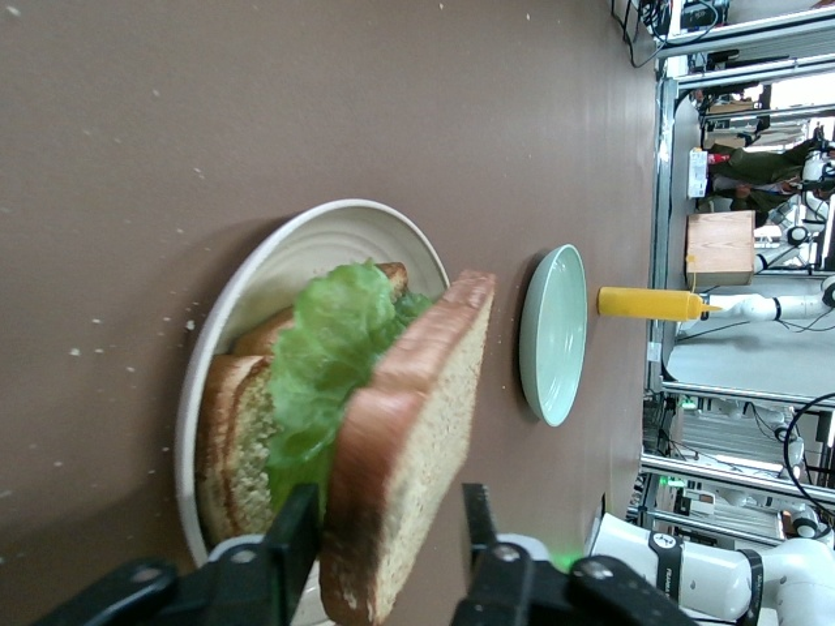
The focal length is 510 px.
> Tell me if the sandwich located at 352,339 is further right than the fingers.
Nope
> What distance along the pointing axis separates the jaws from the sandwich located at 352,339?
About 2.3 centimetres
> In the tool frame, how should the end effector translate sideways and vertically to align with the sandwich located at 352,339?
1.4 centimetres left, 5.3 centimetres up
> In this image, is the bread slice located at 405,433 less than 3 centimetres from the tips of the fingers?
Nope
